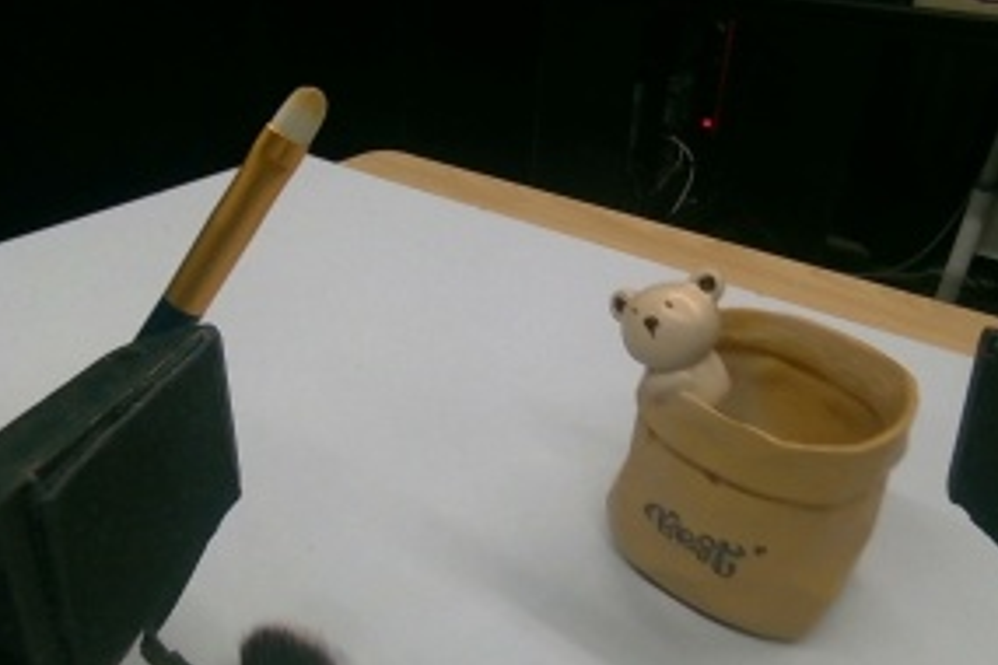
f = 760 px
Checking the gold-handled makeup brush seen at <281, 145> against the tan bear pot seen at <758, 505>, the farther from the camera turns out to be the tan bear pot.
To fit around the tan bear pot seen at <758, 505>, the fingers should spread 7.4 cm.
